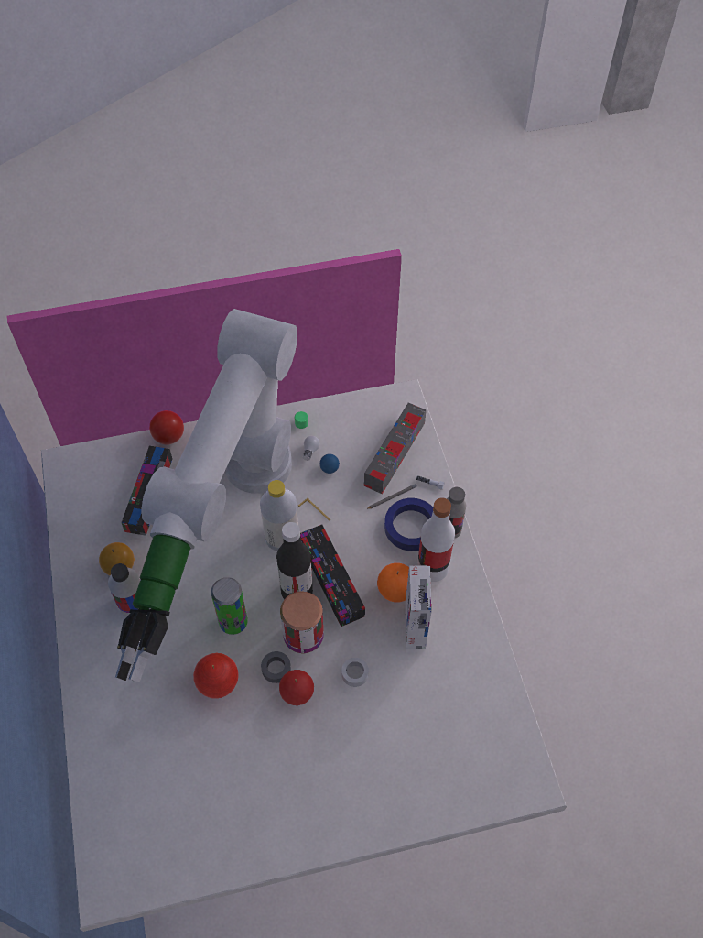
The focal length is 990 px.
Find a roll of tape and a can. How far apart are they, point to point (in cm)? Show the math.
Roll of tape: at (350, 680), depth ≈ 174.2 cm
Can: at (302, 622), depth ≈ 170.3 cm
Difference in the image plane ≈ 13.5 cm
Depth difference = 174.2 - 170.3 = 3.9 cm
Total distance = sqrt(difference in the image plane^2 + depth difference^2) = sqrt(13.5^2 + 3.9^2) = 14.1 cm
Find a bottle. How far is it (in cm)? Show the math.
Location: (294, 562)
Edges: (278, 562), (309, 558)
Apparent size = sqrt((309 - 278)^2 + (562 - 558)^2) = 31 px
Actual size ≈ 5.6 cm
Distance from the camera = focal length * actual size / apparent size = 990 * 5.6 / 31 = 178.8 cm
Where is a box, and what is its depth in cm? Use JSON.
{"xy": [394, 448], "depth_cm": 197.5}
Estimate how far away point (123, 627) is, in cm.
167.2
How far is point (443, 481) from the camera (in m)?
1.99
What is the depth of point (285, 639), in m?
1.78
